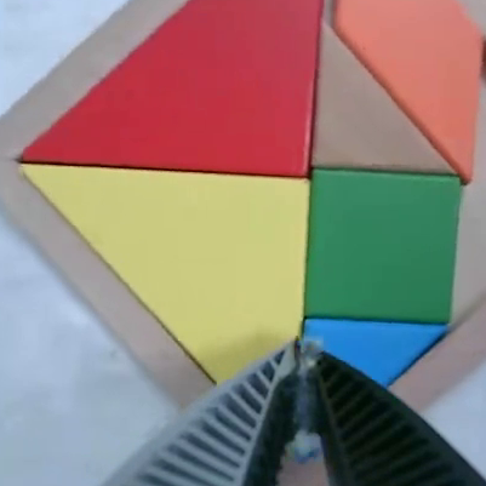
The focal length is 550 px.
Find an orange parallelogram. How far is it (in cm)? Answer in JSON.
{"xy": [411, 44], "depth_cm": 11.8}
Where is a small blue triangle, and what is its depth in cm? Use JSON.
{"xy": [372, 342], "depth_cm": 12.1}
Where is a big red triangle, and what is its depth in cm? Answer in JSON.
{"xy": [213, 80], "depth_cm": 11.9}
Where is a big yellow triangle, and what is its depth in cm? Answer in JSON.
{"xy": [188, 244], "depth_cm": 12.1}
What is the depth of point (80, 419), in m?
0.133
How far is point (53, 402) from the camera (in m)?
0.133
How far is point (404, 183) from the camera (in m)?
0.118
